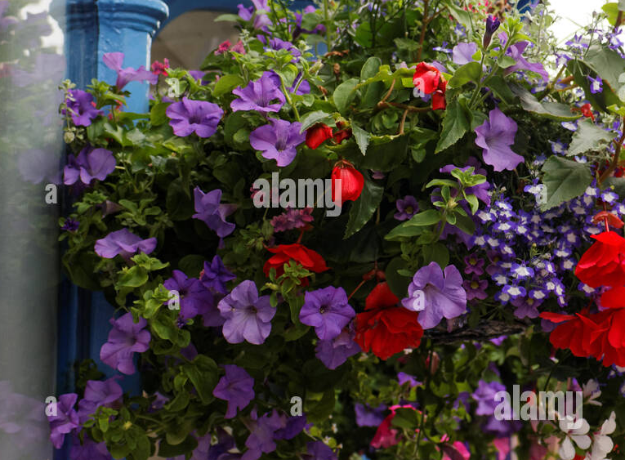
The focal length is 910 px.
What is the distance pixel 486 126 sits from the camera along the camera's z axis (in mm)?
1316

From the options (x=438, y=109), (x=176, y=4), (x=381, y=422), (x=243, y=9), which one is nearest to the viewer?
(x=438, y=109)

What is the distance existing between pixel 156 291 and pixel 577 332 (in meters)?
0.62

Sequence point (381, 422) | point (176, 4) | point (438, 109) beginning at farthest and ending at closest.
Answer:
1. point (176, 4)
2. point (381, 422)
3. point (438, 109)

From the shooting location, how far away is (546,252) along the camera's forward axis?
53.1 inches

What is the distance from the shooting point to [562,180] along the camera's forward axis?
50.9 inches

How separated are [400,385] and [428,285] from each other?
97 cm

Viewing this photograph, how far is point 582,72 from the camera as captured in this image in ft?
4.31

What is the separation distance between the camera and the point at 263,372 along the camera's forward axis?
153 cm

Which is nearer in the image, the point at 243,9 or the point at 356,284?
the point at 356,284

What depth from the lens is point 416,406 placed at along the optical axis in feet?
7.76

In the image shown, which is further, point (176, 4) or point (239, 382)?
point (176, 4)

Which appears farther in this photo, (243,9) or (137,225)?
(243,9)

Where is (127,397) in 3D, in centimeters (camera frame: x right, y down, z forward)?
(-31, 28, 153)

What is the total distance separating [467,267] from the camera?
1359 mm

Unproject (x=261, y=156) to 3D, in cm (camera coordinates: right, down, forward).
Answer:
(-7, -11, 131)

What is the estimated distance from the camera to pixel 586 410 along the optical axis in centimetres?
150

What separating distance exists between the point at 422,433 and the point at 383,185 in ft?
2.74

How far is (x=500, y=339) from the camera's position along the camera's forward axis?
6.68 feet

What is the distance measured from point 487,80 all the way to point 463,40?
0.79ft

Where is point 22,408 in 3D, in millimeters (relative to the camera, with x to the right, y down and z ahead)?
(-481, 296, 1501)

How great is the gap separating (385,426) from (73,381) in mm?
735

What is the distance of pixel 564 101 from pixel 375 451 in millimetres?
1541
